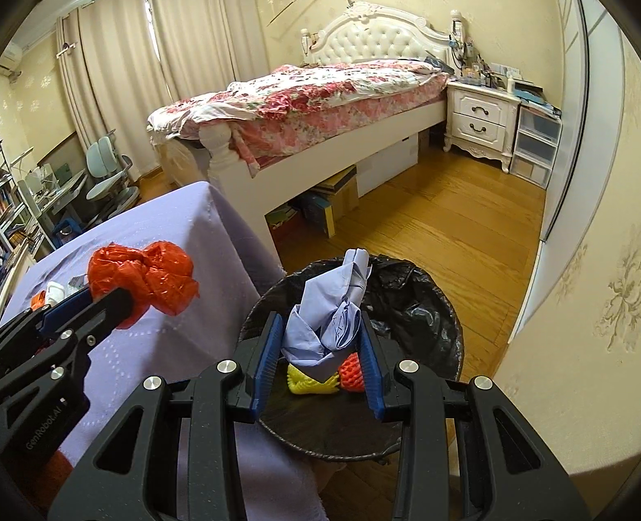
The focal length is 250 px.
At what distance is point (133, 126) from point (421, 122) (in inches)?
109.86

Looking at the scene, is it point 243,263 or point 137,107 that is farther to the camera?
point 137,107

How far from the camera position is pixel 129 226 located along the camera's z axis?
30.3cm

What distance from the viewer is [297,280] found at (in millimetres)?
364

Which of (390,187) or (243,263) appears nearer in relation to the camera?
(243,263)

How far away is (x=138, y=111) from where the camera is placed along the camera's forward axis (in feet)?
6.008

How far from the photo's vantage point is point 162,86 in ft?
6.124

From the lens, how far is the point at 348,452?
0.191 m

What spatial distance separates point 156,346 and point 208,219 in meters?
0.183

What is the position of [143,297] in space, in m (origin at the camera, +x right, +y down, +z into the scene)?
(-0.096, 0.020, 0.111)

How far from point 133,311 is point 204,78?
3203 mm

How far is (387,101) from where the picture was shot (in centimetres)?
100.3

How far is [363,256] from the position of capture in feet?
0.448

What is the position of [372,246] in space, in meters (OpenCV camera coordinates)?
(0.215, -0.058, 1.040)

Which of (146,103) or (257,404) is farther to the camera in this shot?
(146,103)

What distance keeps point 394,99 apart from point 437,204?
1.905ft

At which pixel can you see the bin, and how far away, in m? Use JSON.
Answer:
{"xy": [421, 315], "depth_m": 0.306}

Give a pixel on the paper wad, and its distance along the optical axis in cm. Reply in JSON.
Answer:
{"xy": [328, 320], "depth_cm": 11.5}

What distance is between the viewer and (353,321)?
0.107 meters
